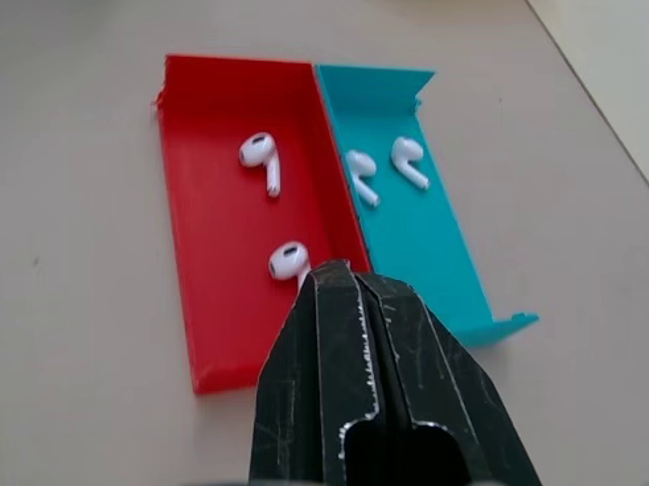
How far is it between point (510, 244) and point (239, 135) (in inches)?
6.31

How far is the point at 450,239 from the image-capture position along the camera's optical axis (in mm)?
280

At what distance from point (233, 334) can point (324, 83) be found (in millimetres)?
140

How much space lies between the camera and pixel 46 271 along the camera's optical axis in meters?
0.210

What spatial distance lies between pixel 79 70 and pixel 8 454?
7.18 inches

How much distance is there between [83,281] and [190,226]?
0.168ft

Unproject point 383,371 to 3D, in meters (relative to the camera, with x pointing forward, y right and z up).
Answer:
(0.065, 0.007, -0.016)

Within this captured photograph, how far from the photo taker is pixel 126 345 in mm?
206

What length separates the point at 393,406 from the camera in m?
0.061

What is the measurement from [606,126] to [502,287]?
182mm

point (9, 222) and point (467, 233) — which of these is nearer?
point (9, 222)

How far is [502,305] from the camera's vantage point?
0.889 feet

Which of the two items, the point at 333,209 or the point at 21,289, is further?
the point at 333,209

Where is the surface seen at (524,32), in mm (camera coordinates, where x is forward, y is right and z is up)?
(403, 153, 162)

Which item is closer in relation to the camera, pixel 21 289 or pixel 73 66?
pixel 21 289

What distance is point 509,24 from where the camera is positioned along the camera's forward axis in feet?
1.318

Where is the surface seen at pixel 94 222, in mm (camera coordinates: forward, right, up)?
(227, -101, 9)

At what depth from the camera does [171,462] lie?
0.191m

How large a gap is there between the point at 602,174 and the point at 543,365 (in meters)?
0.158

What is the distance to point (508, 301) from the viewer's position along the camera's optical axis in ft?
0.897

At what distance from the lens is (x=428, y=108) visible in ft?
1.071
